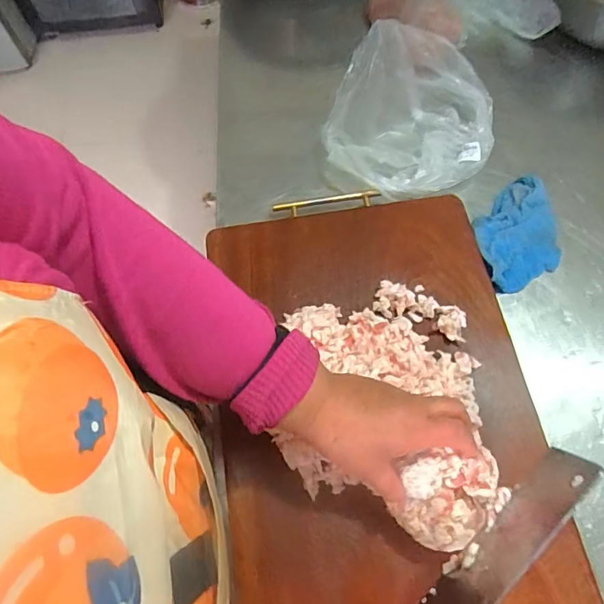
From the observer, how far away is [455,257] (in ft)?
1.867

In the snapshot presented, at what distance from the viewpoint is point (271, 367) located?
1.139ft

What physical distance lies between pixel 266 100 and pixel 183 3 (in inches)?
50.23

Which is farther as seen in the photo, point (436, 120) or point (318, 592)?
point (436, 120)

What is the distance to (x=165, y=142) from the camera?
2.198 metres

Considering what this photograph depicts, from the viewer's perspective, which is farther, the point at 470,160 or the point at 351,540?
the point at 470,160

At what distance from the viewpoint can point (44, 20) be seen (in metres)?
1.993

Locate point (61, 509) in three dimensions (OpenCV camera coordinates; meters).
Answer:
(-0.084, 0.072, 0.168)

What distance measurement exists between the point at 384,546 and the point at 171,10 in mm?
2261

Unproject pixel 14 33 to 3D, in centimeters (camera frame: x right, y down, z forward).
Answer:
(-122.2, -114.1, 204.5)

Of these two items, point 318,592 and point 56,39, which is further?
point 56,39

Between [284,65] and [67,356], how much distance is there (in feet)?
3.157

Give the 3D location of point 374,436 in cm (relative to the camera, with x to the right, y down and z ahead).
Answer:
(5.7, 10.6, 37.8)

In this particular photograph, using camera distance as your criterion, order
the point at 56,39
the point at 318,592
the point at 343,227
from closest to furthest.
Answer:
the point at 318,592, the point at 343,227, the point at 56,39

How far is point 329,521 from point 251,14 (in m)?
0.960

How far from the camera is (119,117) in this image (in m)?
2.163

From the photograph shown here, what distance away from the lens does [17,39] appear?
2.052m

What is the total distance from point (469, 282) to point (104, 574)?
48.5 cm

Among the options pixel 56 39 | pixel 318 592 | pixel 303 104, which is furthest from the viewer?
pixel 56 39

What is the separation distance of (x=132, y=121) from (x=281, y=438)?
208.5 cm

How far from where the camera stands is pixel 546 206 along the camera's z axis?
0.606 metres

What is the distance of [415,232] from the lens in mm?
584

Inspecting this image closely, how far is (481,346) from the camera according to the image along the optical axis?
536 mm
